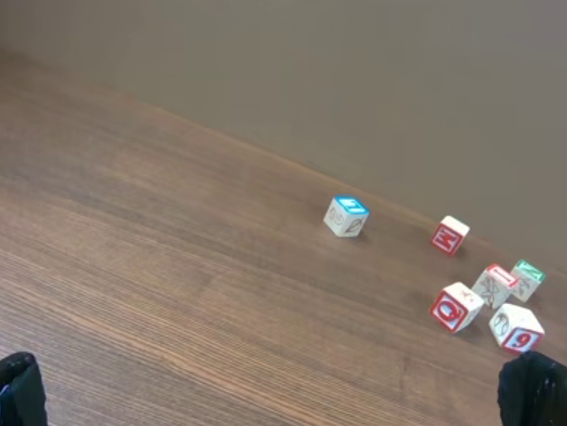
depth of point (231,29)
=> Around 578 millimeters.
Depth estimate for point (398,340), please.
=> Around 395 millimeters.
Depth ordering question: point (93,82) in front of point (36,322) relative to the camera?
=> No.
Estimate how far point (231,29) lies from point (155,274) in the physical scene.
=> Around 345 millimeters.
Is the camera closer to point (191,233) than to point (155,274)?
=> No.
